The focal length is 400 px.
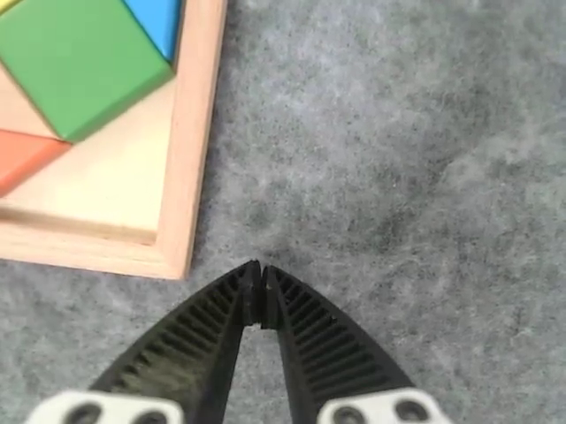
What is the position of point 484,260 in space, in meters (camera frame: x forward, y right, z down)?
(0.135, 0.065, 0.016)

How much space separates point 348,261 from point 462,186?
45 mm

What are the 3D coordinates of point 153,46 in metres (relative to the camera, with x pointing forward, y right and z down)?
(0.109, -0.038, -0.045)

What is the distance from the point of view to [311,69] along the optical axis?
12.6 centimetres

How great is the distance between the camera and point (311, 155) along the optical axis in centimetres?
12.8

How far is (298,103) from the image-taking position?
12.7 centimetres

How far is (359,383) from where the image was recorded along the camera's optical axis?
8.1cm

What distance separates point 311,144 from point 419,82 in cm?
4.0

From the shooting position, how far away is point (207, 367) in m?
0.084

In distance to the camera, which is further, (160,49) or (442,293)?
(442,293)

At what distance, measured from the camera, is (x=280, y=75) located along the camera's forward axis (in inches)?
4.93

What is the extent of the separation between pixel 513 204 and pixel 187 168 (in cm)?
10.6

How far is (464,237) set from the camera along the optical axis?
0.439 feet

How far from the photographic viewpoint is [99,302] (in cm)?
12.7

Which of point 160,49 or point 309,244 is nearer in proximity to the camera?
point 160,49

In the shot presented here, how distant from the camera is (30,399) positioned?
12.9 centimetres

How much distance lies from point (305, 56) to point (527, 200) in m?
0.088

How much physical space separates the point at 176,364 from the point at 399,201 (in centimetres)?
8.4

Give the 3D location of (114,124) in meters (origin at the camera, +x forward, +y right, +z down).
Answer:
(0.119, -0.053, -0.026)

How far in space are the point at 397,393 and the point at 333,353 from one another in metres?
0.018

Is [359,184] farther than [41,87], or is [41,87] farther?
[359,184]
